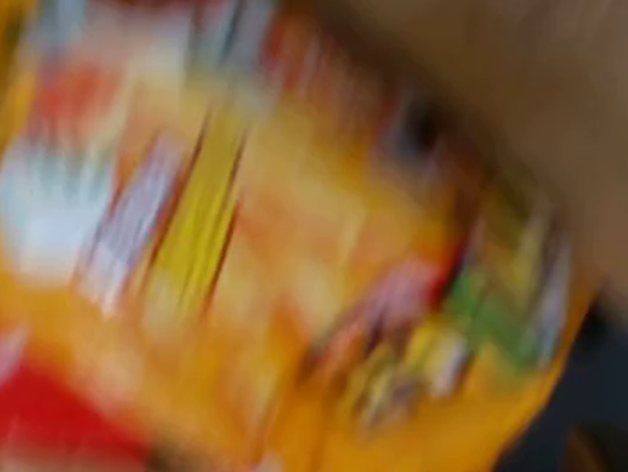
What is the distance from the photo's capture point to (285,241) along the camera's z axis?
284 millimetres

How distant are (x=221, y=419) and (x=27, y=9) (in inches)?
4.75

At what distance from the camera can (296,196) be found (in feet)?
0.941

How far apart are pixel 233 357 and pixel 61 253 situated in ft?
0.170

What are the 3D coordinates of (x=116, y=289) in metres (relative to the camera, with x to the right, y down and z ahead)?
(-0.050, 0.014, 0.271)

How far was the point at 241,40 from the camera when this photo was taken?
296mm

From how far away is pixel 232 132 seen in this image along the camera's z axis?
0.933ft

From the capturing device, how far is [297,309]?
0.928ft

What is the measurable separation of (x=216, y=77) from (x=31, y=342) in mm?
85

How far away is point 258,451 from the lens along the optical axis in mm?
281

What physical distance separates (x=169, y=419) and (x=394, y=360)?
60 millimetres

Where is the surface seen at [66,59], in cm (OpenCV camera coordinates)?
(-6.4, -4.6, 27.7)

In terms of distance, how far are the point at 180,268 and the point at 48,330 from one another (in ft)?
0.121

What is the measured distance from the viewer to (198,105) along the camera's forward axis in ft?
0.924

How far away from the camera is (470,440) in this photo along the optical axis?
0.286m

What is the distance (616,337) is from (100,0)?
214 millimetres

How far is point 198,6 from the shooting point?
29.7 centimetres

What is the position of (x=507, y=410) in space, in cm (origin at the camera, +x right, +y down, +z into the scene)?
(5.1, 4.6, 29.2)
